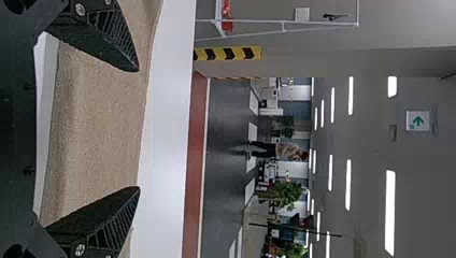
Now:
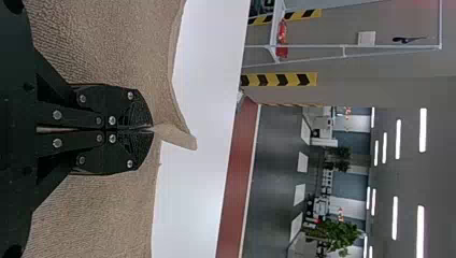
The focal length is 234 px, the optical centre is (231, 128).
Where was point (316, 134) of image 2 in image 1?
[264, 105]
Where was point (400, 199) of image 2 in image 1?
[334, 156]
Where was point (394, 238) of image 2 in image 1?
[329, 189]
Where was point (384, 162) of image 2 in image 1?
[322, 127]
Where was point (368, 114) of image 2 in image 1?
[308, 84]
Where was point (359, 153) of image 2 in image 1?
[302, 119]
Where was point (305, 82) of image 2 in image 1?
[251, 55]
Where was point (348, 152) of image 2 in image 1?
[293, 119]
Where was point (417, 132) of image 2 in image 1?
[347, 98]
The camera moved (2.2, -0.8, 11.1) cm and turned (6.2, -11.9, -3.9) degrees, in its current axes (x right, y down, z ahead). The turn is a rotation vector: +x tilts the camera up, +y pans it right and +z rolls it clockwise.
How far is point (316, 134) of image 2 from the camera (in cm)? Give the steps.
Match in image 1: (264, 105)
Lens distortion: small
Without the rotation = (264, 105) rotated by (-6.2, 11.9, 3.9) degrees = (316, 134)
Disparity in x = 316 − 316 = 0 px, too small to triangulate
Depth by eye ≈ 866.9 cm
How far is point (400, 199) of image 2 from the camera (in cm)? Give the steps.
Match in image 1: (334, 156)
Lens distortion: small
Without the rotation = (334, 156) rotated by (-6.2, 11.9, 3.9) degrees = (399, 197)
Disparity in y = 197 − 199 = -2 px, too small to triangulate
Depth by eye ≈ 649.6 cm
